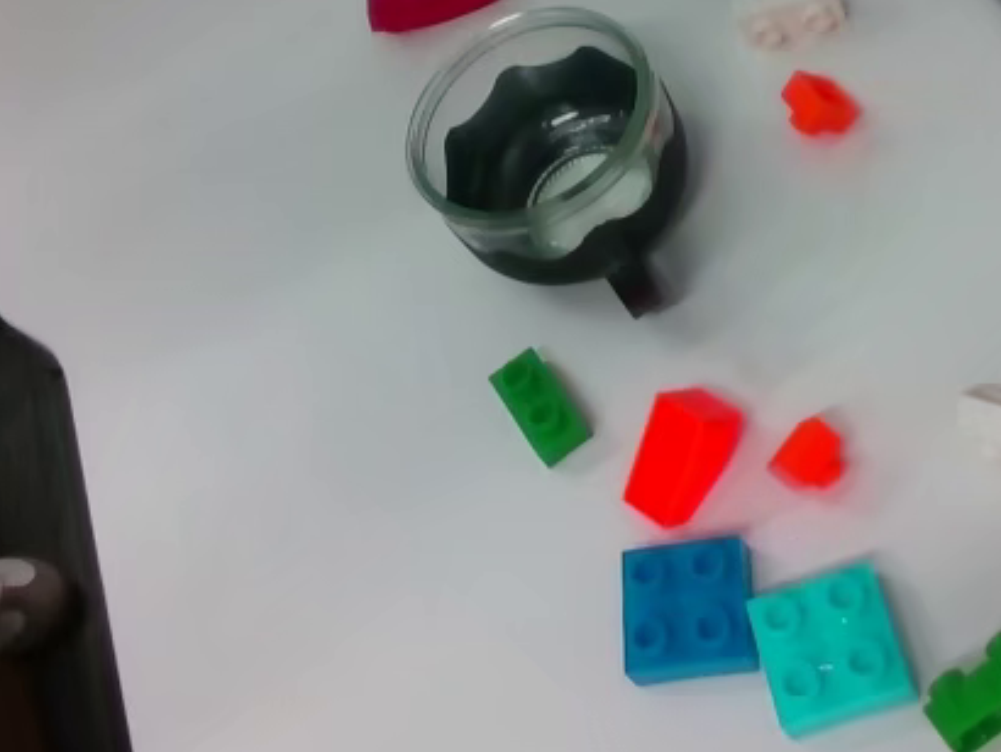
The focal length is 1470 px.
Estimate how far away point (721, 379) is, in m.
0.404
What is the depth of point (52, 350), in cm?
51.7
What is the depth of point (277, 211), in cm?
51.0
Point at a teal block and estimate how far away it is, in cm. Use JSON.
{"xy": [836, 662], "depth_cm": 34.0}
